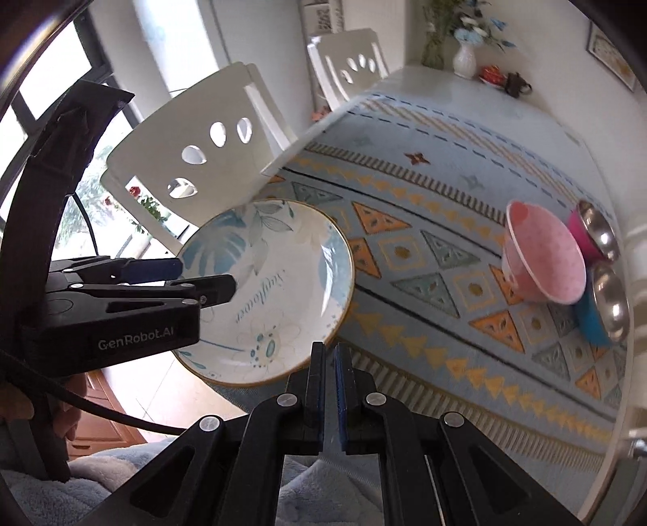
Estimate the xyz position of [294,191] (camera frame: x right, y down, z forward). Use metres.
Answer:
(-0.046, -0.134, 0.335)

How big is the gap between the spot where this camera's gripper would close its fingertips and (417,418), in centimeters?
6.9

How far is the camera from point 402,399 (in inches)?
8.36

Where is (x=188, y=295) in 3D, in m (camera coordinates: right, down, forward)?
(-0.069, 0.005, 0.110)

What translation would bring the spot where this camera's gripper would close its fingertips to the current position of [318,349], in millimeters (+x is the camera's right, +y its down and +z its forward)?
(-5, -7, -16)

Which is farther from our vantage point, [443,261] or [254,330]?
[443,261]

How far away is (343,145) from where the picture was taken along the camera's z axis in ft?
1.234

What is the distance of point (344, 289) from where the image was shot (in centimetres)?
20.4

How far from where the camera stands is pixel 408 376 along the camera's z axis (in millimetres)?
221

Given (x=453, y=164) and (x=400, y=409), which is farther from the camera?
(x=453, y=164)

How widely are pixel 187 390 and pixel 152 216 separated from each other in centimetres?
93.4

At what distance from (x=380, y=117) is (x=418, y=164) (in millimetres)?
171

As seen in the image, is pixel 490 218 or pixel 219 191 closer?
pixel 490 218

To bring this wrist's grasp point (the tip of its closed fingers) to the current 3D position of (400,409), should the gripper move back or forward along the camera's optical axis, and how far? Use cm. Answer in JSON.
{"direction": "back", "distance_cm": 6.1}

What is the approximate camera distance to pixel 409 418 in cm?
6.4

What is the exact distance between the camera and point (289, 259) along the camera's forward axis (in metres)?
0.249

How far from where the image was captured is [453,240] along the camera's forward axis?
280mm

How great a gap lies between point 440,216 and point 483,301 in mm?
124

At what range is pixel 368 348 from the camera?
0.779 feet

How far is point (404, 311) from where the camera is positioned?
24.9 cm

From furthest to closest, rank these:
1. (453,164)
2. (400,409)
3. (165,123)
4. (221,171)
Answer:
(221,171) > (453,164) > (165,123) > (400,409)

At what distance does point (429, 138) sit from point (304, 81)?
1.018m

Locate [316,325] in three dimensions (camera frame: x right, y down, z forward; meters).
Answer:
(-0.009, 0.034, 0.211)

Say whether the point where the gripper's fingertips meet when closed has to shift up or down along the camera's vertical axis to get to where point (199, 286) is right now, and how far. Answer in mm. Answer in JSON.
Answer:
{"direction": "up", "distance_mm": 36}

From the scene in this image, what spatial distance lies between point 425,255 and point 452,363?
0.126 metres

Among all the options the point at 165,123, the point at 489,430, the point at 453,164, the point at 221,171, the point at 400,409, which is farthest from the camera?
the point at 221,171

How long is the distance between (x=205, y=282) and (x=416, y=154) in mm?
382
